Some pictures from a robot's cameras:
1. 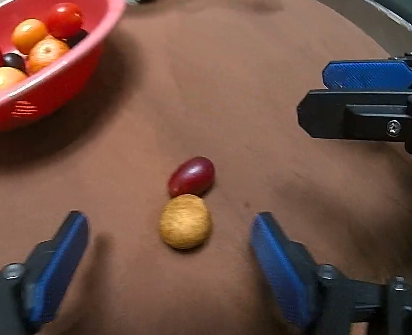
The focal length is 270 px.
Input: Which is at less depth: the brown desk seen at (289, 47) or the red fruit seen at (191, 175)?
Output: The red fruit, by the look of it.
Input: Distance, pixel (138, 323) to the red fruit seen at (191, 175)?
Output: It's about 0.080 m.
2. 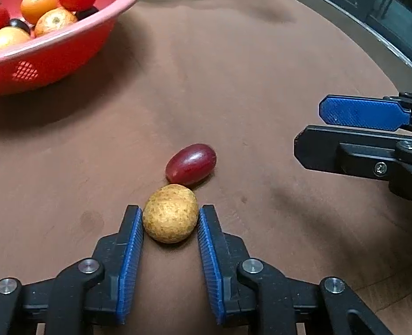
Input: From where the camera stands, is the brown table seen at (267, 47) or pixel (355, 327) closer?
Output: Pixel (355, 327) is in front.
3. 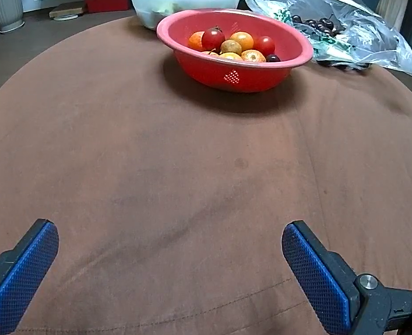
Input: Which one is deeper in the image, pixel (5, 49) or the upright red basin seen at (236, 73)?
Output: Pixel (5, 49) is further away.
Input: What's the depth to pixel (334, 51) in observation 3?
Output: Approximately 0.342 m.
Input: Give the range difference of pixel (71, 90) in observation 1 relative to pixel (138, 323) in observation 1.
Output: Roughly 0.050 m farther from the camera.
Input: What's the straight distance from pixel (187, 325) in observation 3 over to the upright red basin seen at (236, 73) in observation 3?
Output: Around 0.231 m, point to point.
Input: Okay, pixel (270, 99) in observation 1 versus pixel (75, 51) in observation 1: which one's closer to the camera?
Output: That's pixel (75, 51) in observation 1.
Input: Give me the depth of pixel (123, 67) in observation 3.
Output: About 0.336 m.
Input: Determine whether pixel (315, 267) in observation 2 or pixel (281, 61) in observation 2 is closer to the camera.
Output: Pixel (315, 267) in observation 2, by the look of it.
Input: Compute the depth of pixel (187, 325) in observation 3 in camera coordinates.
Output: Around 0.147 m.
